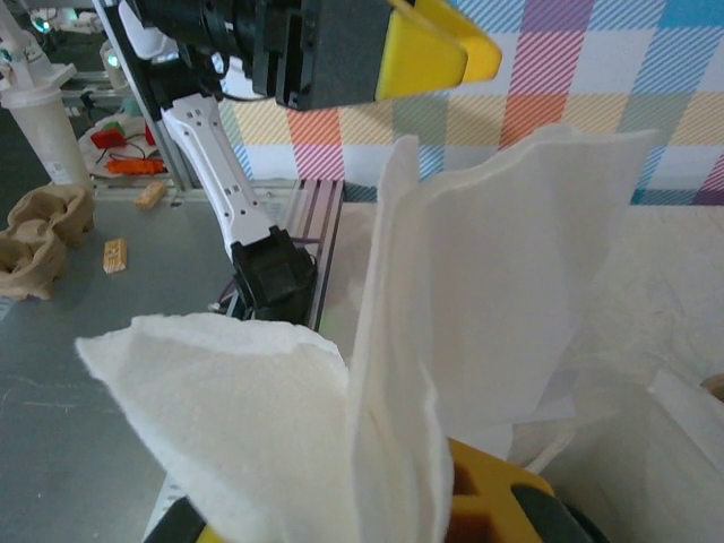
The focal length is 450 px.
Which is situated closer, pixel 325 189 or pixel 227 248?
pixel 227 248

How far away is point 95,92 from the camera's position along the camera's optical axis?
109.8 cm

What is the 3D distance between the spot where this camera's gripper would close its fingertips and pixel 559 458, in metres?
0.295

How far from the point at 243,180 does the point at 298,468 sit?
0.478 metres

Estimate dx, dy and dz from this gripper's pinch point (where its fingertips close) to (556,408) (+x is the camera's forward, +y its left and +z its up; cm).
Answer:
(17.9, -12.1, -4.8)

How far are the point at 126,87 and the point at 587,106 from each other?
104.0 cm

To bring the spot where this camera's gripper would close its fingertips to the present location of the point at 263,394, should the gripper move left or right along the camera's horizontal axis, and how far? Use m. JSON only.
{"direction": "left", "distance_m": 0.019}

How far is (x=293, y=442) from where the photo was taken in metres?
0.074

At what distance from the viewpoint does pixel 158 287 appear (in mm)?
664

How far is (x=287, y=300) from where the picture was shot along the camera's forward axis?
0.527 metres

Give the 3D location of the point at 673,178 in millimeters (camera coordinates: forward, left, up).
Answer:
(746, -537, 161)

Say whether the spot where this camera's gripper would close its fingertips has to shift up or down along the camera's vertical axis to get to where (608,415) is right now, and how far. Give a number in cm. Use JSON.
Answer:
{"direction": "down", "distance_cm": 5.9}

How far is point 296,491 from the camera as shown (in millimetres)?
65

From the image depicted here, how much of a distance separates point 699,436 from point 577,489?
180 mm

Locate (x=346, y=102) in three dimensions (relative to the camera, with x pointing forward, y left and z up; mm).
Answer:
(194, 4, 75)

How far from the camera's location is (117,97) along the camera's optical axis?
1.072m

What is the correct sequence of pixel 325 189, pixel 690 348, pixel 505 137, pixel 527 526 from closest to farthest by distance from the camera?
pixel 527 526
pixel 690 348
pixel 505 137
pixel 325 189

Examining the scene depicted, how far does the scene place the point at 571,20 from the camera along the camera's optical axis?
0.582 meters

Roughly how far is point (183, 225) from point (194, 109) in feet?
0.983

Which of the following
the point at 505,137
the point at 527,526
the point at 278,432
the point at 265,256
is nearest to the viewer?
the point at 527,526

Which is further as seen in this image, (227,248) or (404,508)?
(227,248)

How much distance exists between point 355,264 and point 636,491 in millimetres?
447

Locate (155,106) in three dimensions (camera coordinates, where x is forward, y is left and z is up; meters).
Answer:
(0.511, 0.233, 0.193)

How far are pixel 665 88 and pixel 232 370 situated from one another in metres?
0.780

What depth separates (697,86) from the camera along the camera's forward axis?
0.631 meters

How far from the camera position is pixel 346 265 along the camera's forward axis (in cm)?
67.4

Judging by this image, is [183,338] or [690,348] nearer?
[183,338]
